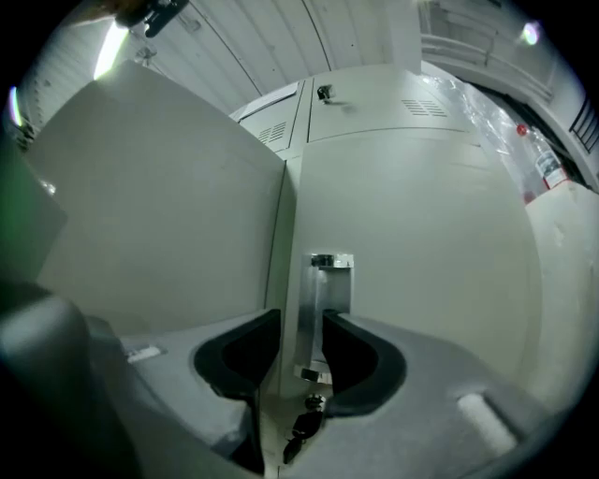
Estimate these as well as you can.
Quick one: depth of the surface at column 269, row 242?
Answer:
From where the picture was taken, the surface at column 269, row 242 is about 0.162 m away.
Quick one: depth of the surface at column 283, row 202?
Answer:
From where the picture was taken, the surface at column 283, row 202 is about 0.178 m away.
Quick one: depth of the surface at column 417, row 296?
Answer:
From where the picture was taken, the surface at column 417, row 296 is about 0.092 m away.
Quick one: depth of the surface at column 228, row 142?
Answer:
From where the picture was taken, the surface at column 228, row 142 is about 0.128 m away.
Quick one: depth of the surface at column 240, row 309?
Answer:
From where the picture was taken, the surface at column 240, row 309 is about 0.130 m away.
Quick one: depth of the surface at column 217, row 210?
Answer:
From where the picture was taken, the surface at column 217, row 210 is about 0.118 m away.
